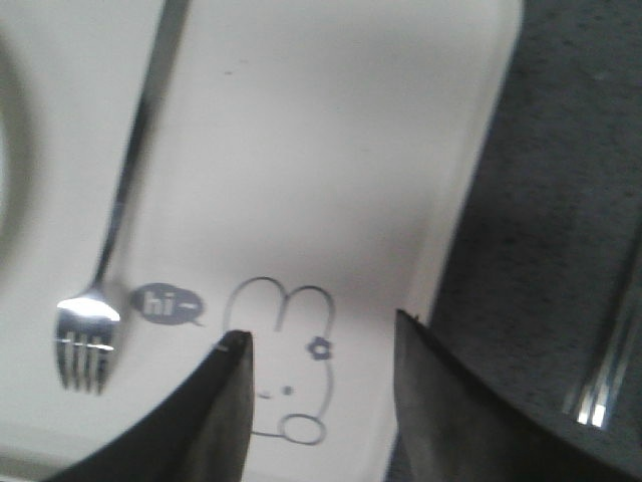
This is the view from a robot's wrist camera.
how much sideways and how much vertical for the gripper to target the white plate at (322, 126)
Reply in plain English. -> 2 millimeters to the left and 37 millimeters up to line up with the white plate at (322, 126).
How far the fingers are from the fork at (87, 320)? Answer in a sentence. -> I estimate 129 millimeters.
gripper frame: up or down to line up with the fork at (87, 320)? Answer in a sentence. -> In the gripper frame, pointing straight at the fork at (87, 320) requires the gripper to move down.
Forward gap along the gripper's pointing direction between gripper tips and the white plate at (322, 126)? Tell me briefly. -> 121 millimeters along the approach axis.
